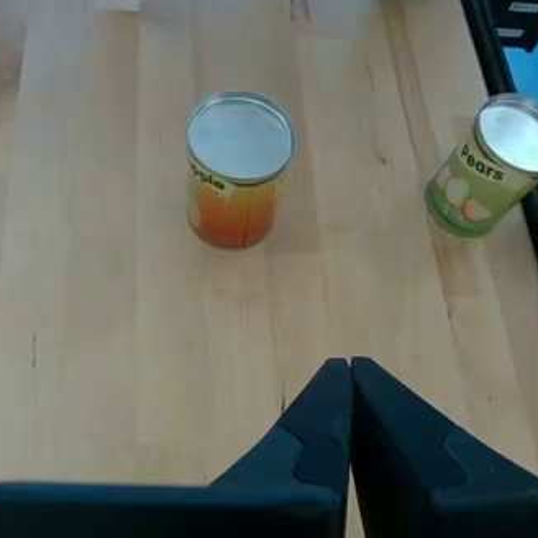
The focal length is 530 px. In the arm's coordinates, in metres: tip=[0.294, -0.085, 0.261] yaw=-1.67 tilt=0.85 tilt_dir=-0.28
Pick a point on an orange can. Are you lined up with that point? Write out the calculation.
Orange can: pixel (241, 133)
Going straight down, the gripper lands at: (228, 503)
Gap right in the image ≈ -0.014 m (measured parallel to the ground, though from here the point appears right of the landing spot)
Gap up in the image ≈ 0.205 m
Image right, in the arm's axes = (cos(yaw), sin(yaw)) = (cos(-1.67), sin(-1.67)) = (-0.099, -0.995)
Image up, in the arm's axes = (-sin(yaw), cos(yaw)) = (0.995, -0.099)
Move = gap right × image right + gap up × image up = -0.014 × (-0.099, -0.995) + 0.205 × (0.995, -0.099) = (0.205, -0.006) m
New position = tip + move = (0.294, -0.085) + (0.205, -0.006) = (0.499, -0.091) m
Distance to move = √(0.205² + (-0.006)²) = 0.205 m
Lined up (within 0.02 m)? 0.205 ≥ 0.02, so no
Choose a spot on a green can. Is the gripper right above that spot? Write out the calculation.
Green can: pixel (510, 151)
Going straight down, the gripper lands at: (228, 503)
Gap right in the image ≈ 0.169 m
Gap up in the image ≈ 0.217 m
Image right, in the arm's axes = (cos(yaw), sin(yaw)) = (cos(-1.67), sin(-1.67)) = (-0.099, -0.995)
Image up, in the arm's axes = (-sin(yaw), cos(yaw)) = (0.995, -0.099)
Move = gap right × image right + gap up × image up = 0.169 × (-0.099, -0.995) + 0.217 × (0.995, -0.099) = (0.199, -0.190) m
New position = tip + move = (0.294, -0.085) + (0.199, -0.190) = (0.493, -0.275) m
Distance to move = √(0.199² + (-0.190)²) = 0.275 m
Lined up (within 0.02 m)? 0.275 ≥ 0.02, so no
